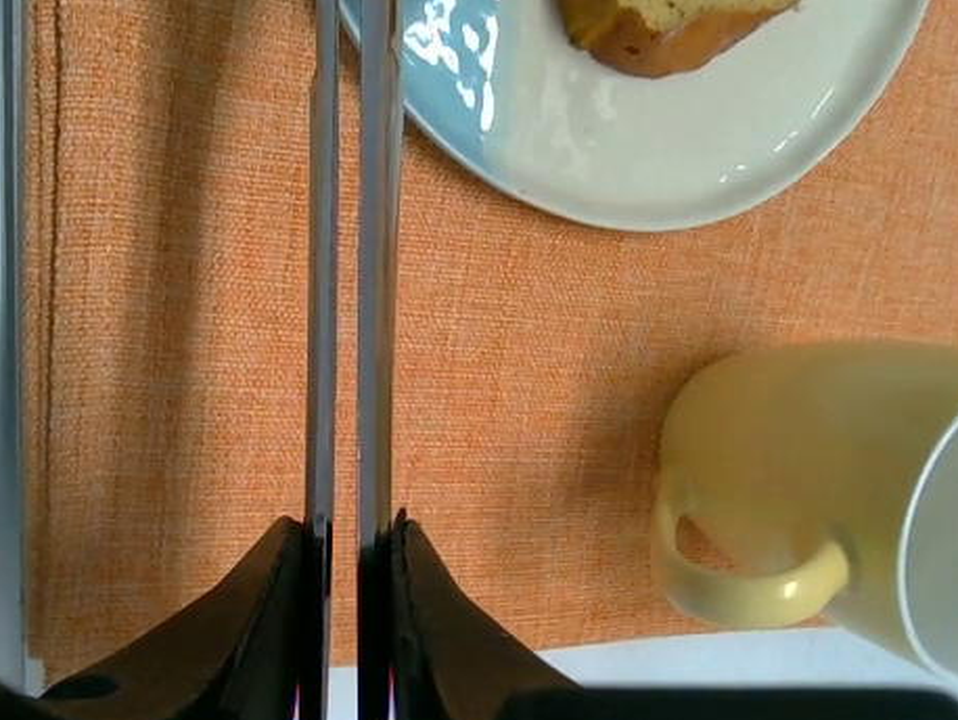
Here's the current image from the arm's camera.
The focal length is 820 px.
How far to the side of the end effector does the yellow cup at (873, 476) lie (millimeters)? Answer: right: 117 mm
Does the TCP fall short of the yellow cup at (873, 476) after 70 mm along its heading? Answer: no
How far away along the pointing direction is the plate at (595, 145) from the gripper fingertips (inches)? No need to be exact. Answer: 5 in
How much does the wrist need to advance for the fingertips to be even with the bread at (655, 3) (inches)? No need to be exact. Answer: 5 in
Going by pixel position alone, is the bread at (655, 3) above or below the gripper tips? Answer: above
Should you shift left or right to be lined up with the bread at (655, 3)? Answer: right
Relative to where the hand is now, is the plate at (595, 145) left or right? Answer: right
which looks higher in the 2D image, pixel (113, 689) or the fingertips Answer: the fingertips
